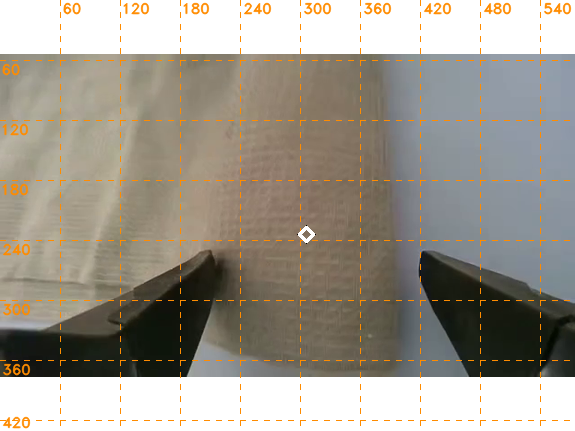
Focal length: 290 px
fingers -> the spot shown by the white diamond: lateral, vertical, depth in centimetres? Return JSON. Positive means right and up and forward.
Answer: {"right_cm": -0.4, "up_cm": 1.4, "forward_cm": 0.2}
